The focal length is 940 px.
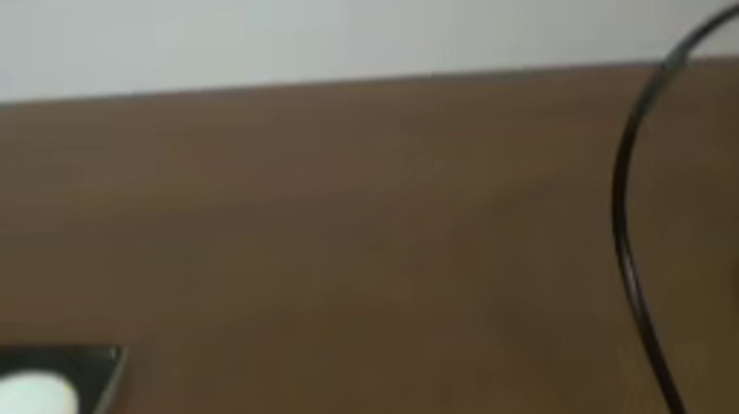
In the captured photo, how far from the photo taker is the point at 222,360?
0.415m

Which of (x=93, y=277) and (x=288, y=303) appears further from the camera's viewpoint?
(x=93, y=277)

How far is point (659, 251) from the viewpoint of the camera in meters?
0.446

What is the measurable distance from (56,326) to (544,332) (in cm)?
22.9

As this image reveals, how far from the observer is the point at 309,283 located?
45.7 centimetres

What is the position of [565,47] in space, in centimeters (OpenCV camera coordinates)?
(13.2, -10.9, 63.2)

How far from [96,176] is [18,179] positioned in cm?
5.3

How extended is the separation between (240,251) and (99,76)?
26.0 centimetres

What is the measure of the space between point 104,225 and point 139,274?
61 mm

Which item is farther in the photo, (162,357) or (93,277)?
(93,277)

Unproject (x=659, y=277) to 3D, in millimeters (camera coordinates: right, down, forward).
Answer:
(130, 31, 430)

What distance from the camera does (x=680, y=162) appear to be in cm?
51.4

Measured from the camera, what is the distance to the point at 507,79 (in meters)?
0.632

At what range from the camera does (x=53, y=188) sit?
57.0 cm

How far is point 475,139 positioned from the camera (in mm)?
563

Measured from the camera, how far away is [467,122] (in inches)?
22.97

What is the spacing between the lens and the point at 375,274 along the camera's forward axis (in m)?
0.455

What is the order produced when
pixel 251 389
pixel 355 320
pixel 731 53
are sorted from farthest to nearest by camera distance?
pixel 731 53, pixel 355 320, pixel 251 389

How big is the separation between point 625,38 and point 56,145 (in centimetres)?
38.9

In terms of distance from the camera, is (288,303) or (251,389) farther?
(288,303)

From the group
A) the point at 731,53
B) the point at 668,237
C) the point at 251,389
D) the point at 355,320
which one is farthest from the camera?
the point at 731,53

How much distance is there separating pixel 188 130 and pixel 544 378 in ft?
1.062

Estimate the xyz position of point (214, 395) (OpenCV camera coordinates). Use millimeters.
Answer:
(-65, 78, 395)
